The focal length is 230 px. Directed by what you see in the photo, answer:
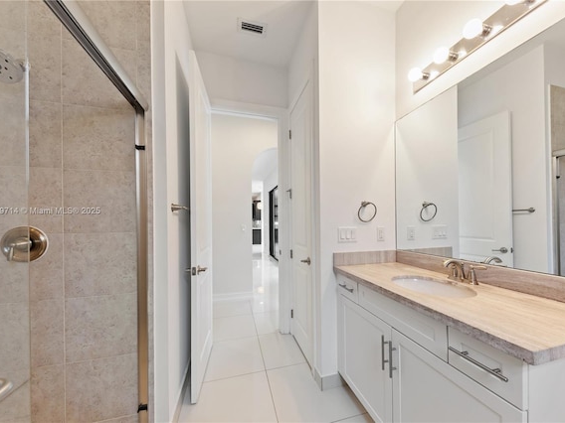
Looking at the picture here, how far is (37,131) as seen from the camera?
1163mm

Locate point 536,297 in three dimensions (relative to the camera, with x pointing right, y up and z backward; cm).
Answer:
(111, -38, -96)

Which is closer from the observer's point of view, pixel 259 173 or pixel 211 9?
pixel 211 9

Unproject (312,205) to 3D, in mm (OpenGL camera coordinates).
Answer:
(233, 48, -1737)

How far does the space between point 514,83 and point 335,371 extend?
2022 millimetres

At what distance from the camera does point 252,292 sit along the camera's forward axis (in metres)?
3.58

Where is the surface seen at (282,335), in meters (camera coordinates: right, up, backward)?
(0.00, -1.28, -2.40)

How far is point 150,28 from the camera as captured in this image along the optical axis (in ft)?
4.20

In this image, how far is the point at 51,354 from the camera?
118 cm

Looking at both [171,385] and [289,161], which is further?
[289,161]

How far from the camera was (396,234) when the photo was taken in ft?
5.91

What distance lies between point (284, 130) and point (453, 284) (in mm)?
1982

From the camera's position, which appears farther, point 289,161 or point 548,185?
point 289,161

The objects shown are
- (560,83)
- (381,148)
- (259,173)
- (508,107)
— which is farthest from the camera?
(259,173)

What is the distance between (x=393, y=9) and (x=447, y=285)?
2077 mm

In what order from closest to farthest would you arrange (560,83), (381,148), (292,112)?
(560,83)
(381,148)
(292,112)

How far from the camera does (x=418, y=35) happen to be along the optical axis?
1.63 metres

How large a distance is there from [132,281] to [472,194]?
1974mm

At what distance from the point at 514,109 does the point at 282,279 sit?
2140 mm

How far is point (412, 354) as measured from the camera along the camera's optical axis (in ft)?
3.26

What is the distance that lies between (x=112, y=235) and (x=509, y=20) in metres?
2.30

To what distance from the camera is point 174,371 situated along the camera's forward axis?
4.71 feet

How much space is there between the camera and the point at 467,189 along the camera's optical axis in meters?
1.36
